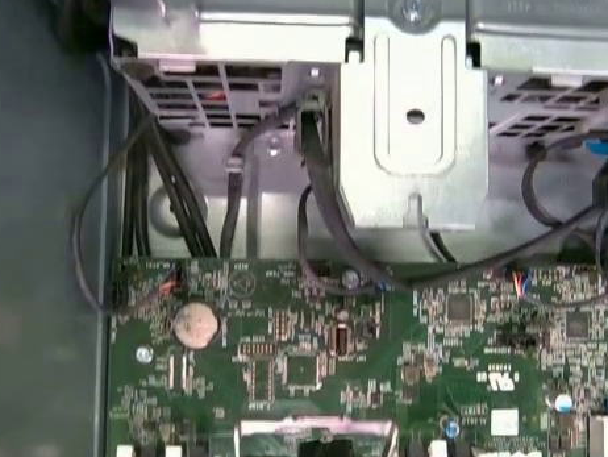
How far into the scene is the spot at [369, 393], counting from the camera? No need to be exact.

0.24m

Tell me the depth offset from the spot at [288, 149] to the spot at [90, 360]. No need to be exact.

-0.04m

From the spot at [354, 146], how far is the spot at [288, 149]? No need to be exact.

0.10m

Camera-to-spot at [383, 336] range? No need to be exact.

0.24m

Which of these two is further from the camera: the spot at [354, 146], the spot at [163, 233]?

The spot at [163, 233]

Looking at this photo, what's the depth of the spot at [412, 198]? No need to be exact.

0.17m

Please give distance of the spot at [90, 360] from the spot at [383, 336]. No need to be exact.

0.13m

